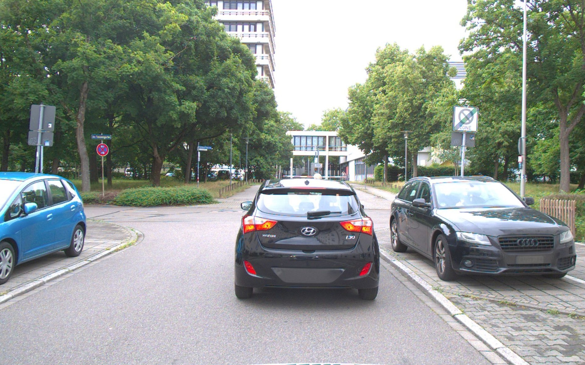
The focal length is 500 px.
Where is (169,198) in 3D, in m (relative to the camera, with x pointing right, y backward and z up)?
(-6.11, -24.88, -0.78)

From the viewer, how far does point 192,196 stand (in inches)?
1009

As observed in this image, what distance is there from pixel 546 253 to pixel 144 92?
29735mm

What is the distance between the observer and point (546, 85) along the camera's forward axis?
26190 mm

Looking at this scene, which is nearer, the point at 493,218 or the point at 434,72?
the point at 493,218

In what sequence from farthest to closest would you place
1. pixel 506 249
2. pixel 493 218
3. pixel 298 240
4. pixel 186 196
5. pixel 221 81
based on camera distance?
1. pixel 221 81
2. pixel 186 196
3. pixel 493 218
4. pixel 506 249
5. pixel 298 240

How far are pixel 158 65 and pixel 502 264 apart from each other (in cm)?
2394

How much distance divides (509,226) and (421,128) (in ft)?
124

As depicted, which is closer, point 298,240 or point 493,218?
point 298,240

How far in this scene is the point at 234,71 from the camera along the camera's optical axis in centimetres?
3008

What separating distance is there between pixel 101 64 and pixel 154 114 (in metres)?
5.43

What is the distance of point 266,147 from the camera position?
5920 centimetres

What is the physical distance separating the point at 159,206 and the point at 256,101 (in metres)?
13.6

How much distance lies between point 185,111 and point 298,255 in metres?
23.1

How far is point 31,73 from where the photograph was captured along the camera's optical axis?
2899 centimetres

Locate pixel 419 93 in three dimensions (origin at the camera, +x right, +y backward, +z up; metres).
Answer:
(11.07, -43.60, 7.43)

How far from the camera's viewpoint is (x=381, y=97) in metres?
44.5

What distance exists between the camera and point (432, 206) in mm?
8055

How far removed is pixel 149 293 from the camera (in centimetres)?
664

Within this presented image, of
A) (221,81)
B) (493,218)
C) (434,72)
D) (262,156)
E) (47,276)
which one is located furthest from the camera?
(262,156)

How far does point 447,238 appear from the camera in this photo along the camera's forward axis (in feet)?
23.3

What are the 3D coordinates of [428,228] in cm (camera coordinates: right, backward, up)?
(214, -784, -69)

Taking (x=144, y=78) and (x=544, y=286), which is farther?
(x=144, y=78)
